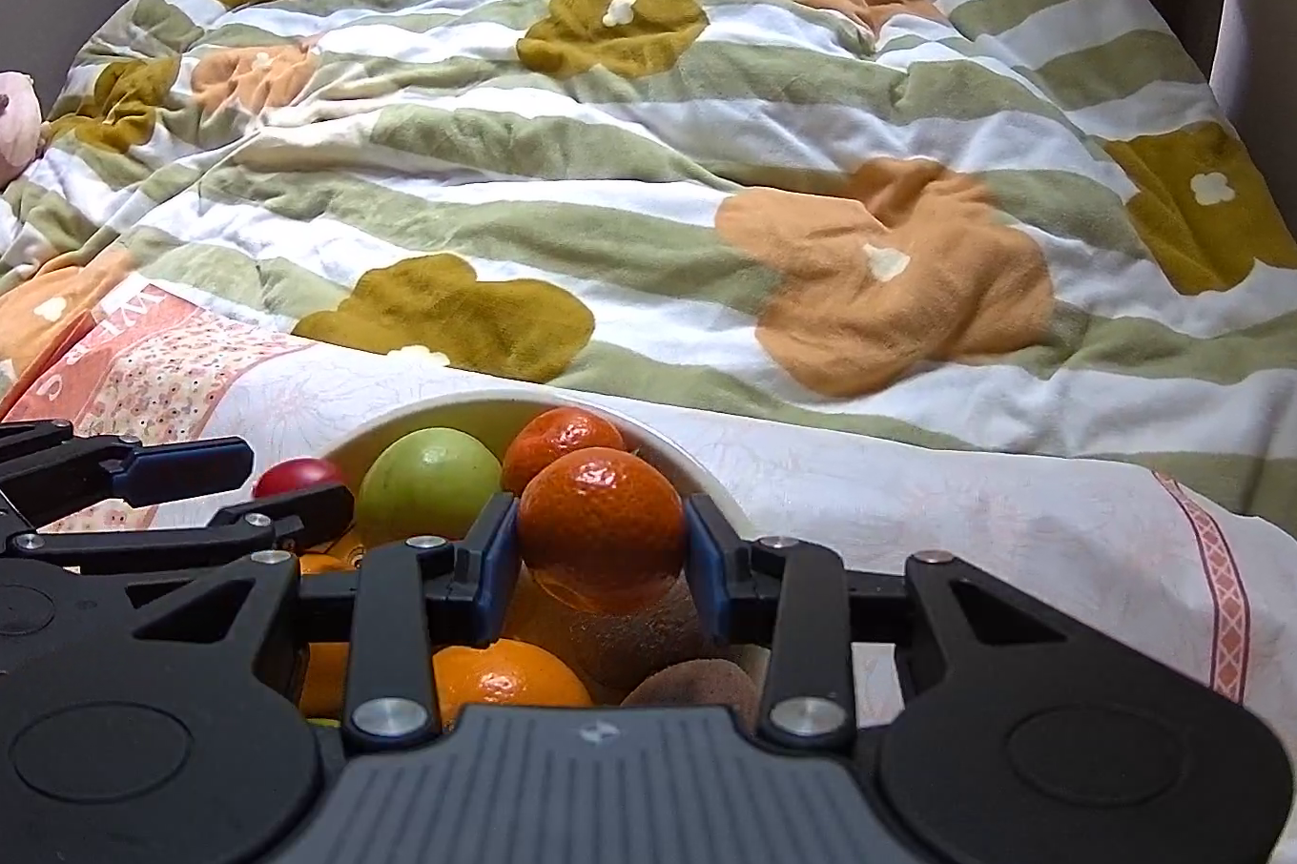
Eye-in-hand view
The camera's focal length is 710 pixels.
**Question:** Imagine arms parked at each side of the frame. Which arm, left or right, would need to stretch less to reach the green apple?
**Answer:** Left.

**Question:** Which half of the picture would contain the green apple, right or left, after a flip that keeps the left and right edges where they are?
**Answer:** Left.

